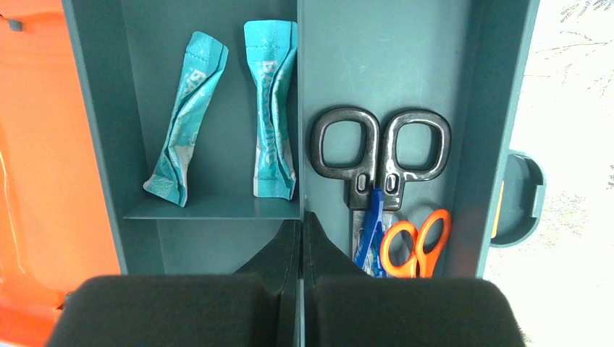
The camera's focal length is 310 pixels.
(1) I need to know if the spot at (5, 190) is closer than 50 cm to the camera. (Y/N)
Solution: Y
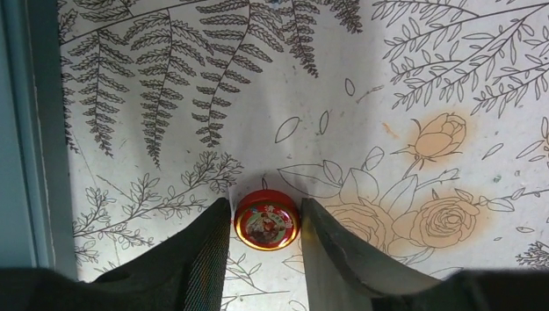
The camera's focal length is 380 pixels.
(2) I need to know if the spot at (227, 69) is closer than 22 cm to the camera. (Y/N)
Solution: Y
